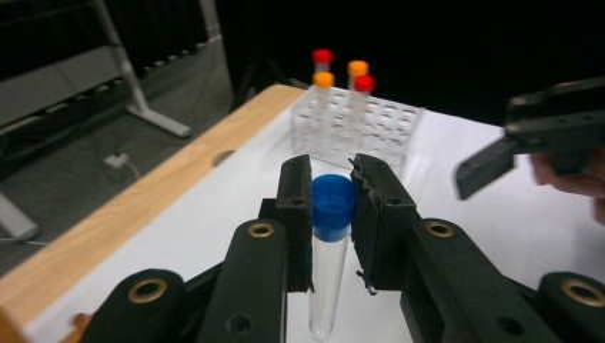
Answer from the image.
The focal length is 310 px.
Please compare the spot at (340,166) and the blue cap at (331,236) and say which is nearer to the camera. the blue cap at (331,236)
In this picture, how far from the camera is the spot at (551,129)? 16.9 centimeters
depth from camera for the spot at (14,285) 32.8 centimeters
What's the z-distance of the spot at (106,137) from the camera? 158.2 centimeters
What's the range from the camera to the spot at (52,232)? 114.5 centimeters
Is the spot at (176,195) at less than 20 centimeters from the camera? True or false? false
